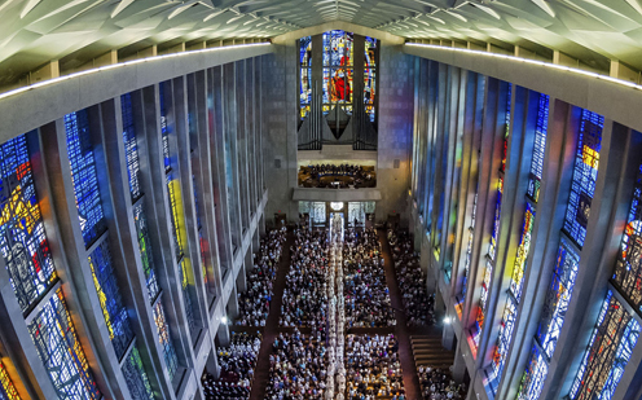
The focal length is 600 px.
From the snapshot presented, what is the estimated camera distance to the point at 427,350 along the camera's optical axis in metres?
22.8

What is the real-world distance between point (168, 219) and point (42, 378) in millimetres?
6582

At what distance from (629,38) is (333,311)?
16.4 m

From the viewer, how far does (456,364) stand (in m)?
20.9

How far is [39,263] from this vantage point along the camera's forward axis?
1092cm

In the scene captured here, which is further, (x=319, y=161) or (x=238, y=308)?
(x=319, y=161)

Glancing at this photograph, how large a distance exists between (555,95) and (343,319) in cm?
1300

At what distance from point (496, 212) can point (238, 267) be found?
12.4 meters

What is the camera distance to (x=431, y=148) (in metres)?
28.3

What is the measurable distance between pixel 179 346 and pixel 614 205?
12.4 metres

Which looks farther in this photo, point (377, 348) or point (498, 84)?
point (377, 348)

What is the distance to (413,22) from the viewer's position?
1850cm

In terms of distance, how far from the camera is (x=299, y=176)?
123ft

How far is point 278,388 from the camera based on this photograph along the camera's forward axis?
19.7 m

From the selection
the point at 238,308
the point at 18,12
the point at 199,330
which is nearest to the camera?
the point at 18,12

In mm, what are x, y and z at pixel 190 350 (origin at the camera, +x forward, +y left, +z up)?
(17545, 3840, -4456)

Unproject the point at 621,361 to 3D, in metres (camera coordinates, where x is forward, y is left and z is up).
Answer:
(10.30, -5.38, -2.89)

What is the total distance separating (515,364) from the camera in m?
14.7

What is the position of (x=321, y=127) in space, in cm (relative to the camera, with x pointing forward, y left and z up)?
(3755, -7, 449)

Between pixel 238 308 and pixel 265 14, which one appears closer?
pixel 265 14

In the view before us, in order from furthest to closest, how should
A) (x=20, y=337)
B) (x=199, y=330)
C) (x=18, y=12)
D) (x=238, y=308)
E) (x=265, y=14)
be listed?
(x=238, y=308)
(x=199, y=330)
(x=265, y=14)
(x=20, y=337)
(x=18, y=12)

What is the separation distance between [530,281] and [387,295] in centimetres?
1308

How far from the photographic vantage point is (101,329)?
12031 mm
